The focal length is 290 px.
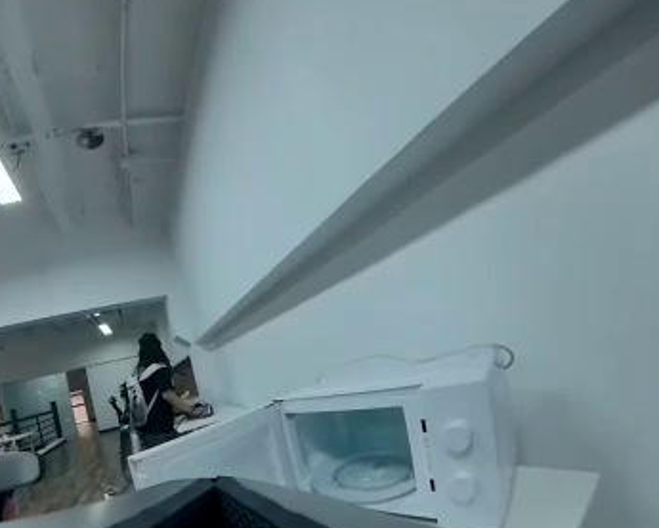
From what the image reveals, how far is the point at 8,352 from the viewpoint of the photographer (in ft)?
8.258

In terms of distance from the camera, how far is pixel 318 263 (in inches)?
50.49

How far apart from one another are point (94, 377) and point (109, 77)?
13.688 feet

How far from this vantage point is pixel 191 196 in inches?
85.86

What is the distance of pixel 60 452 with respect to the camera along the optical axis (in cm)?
252.3

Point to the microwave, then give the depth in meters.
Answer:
(415, 423), 0.446 meters

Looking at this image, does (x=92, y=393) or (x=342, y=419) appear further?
(x=92, y=393)

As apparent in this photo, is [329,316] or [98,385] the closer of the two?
[329,316]

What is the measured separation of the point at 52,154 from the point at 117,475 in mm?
3886

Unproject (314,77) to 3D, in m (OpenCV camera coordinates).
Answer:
(-0.013, -0.593, 0.910)

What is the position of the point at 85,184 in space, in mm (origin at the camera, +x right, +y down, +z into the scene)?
(-2418, -1002, 2336)

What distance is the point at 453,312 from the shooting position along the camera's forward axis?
0.822 m

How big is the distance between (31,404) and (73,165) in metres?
3.892

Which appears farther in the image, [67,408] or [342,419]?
[67,408]

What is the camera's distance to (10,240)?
6.823ft

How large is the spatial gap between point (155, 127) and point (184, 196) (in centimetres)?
64.0

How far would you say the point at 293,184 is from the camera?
3.587ft

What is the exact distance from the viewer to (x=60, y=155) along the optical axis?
5.932ft
